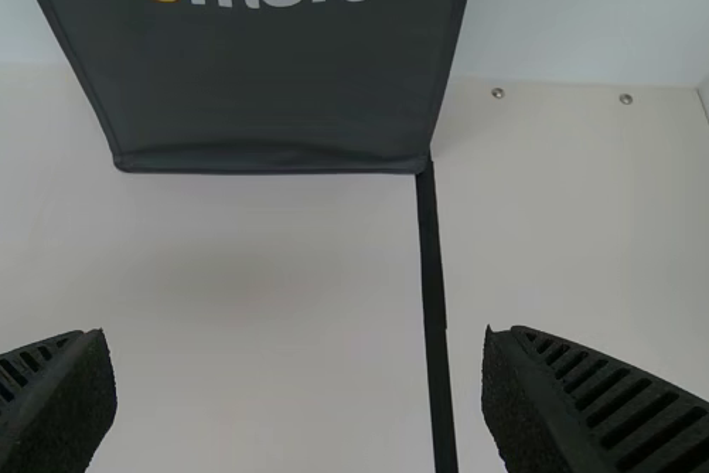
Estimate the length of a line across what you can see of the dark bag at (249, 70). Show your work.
Actual size ≈ 28.9 cm
Edge pixels: (75, 70), (447, 70)
Apparent size = 447 − 75 = 372 px
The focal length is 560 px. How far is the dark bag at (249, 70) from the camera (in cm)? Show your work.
Depth = focal length × actual size / apparent size = 560 × 28.9 / 372 = 43.5 cm
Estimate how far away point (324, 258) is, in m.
0.495
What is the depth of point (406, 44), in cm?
40.4
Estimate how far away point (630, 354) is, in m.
0.469
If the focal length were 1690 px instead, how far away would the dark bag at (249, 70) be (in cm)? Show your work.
Depth = focal length × actual size / apparent size = 1690 × 28.9 / 372 = 131.3 cm
